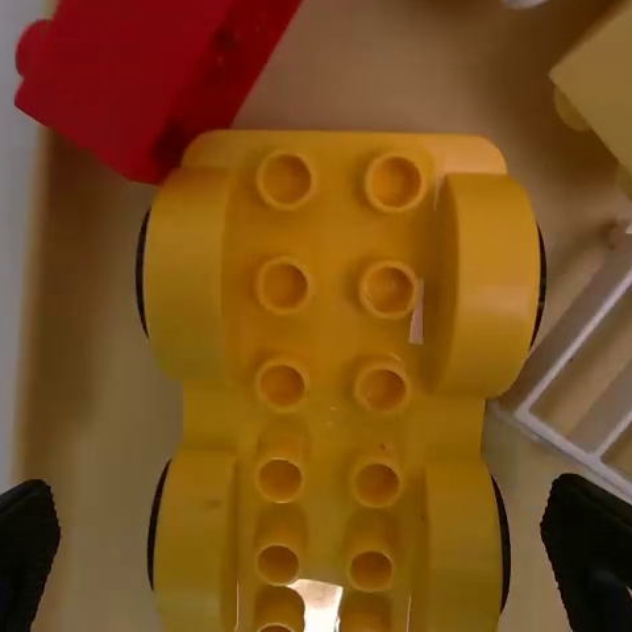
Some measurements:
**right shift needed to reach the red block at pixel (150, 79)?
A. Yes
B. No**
B

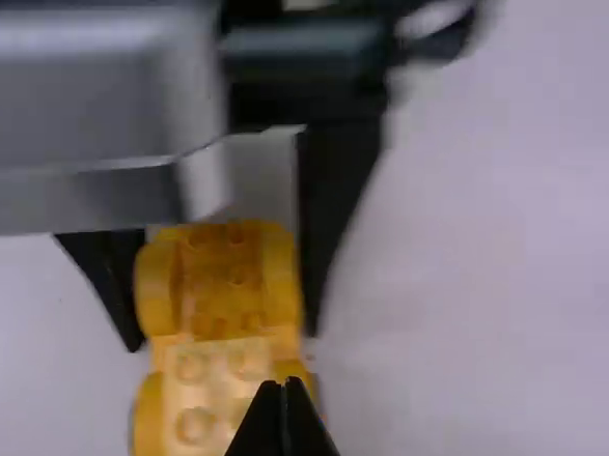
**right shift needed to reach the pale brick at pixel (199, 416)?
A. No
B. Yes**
A

